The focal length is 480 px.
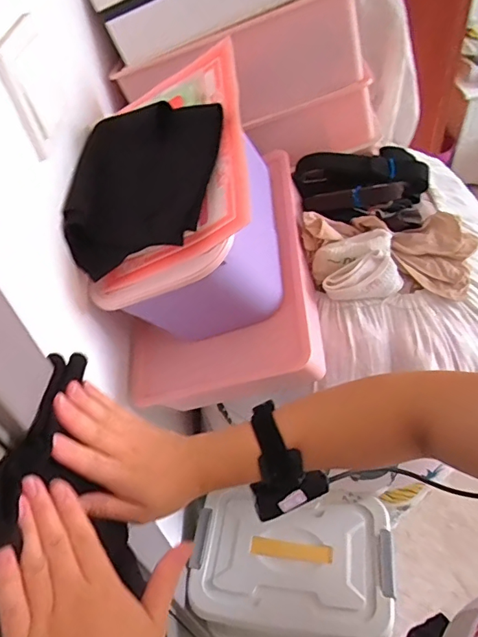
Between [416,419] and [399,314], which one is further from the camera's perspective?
[399,314]

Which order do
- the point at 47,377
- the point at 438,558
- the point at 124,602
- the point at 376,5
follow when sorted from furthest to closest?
1. the point at 438,558
2. the point at 376,5
3. the point at 47,377
4. the point at 124,602

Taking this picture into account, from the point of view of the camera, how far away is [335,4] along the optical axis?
509 mm

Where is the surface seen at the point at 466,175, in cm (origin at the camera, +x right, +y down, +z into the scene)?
(103.6, -65.0, 219.0)

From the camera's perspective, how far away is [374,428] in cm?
37.5

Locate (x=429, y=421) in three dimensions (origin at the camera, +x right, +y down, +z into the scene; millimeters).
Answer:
(141, 76, 355)

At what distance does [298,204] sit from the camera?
0.610 meters

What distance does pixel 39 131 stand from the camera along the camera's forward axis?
15.20 inches

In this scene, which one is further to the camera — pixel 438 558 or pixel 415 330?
pixel 438 558

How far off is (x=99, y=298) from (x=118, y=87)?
29.9 cm

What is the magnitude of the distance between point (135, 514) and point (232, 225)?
0.814ft

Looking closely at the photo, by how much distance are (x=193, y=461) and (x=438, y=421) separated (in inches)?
7.68

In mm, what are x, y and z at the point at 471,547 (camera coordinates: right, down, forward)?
(597, 591, 1237)

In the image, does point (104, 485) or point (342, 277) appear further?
point (342, 277)

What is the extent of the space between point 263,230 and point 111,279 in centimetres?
18.1

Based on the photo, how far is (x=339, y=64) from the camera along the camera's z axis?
575 mm

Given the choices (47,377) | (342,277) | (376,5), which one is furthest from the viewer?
(376,5)

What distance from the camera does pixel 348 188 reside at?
63.1 centimetres

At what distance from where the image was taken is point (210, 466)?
0.399m

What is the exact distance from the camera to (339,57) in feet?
1.859

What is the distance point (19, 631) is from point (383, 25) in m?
0.857

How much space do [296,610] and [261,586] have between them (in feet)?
0.206

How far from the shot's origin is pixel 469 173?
2.176 m
